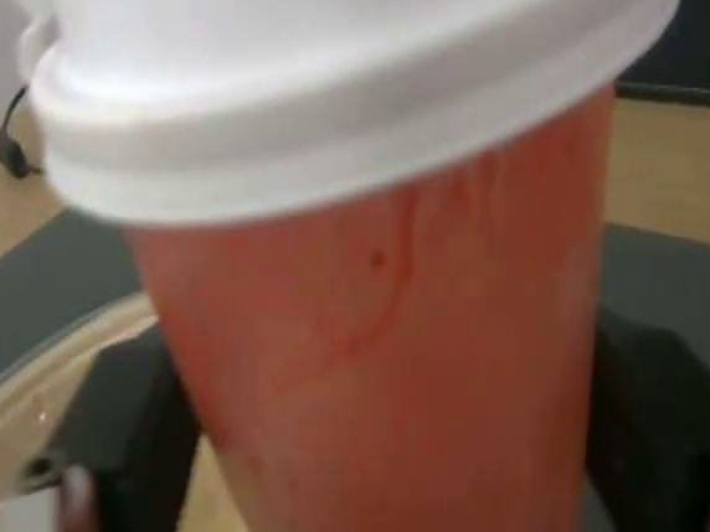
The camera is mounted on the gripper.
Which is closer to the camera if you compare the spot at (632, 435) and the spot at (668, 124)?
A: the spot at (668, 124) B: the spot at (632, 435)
B: the spot at (632, 435)

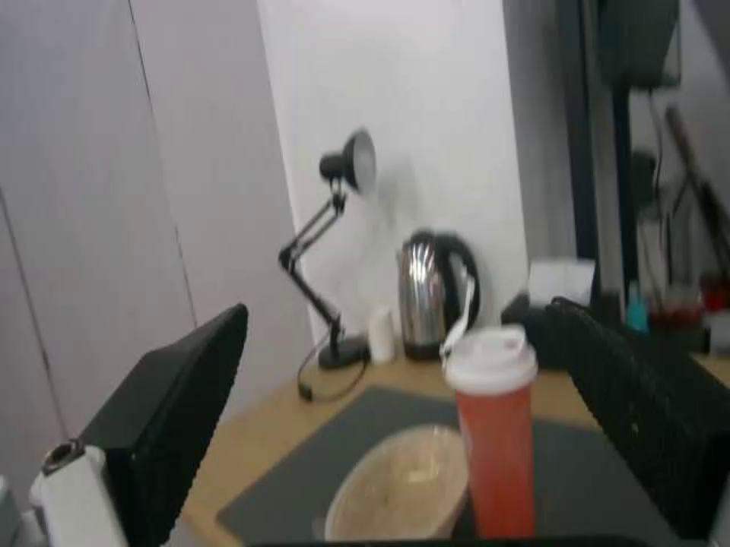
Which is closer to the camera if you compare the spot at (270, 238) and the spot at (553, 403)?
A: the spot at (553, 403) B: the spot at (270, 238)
A: the spot at (553, 403)

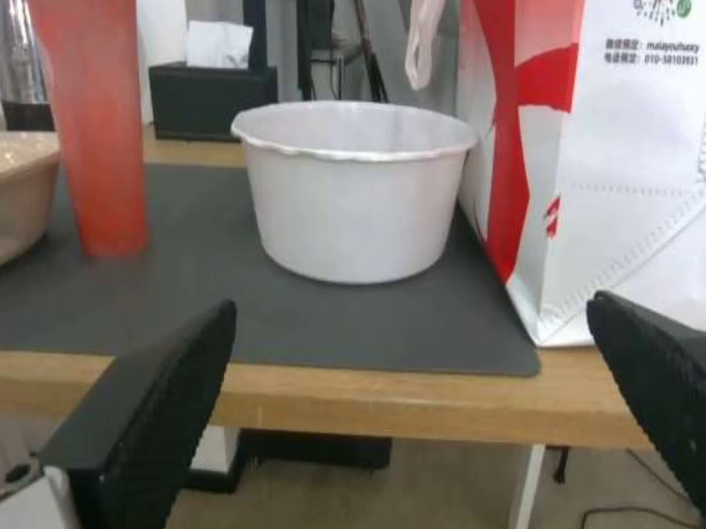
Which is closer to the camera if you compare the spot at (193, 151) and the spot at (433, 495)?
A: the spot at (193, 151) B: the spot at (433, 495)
A: the spot at (193, 151)

